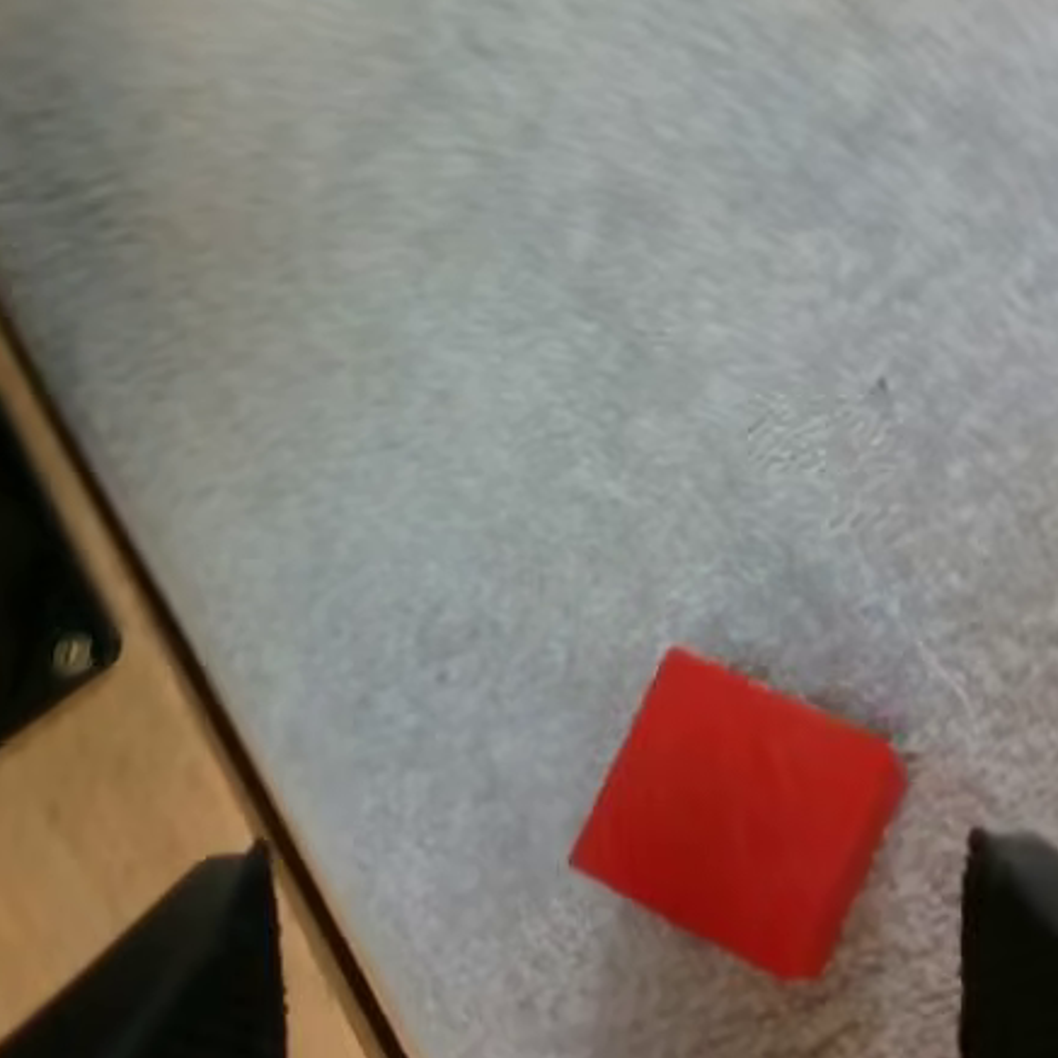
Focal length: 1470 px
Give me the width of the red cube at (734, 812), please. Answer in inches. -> 1.6 inches
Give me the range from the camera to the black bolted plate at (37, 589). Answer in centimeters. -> 31.5 centimeters
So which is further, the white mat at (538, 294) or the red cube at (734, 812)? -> the white mat
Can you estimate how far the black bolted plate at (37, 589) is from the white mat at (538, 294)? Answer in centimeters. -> 12.4 centimeters
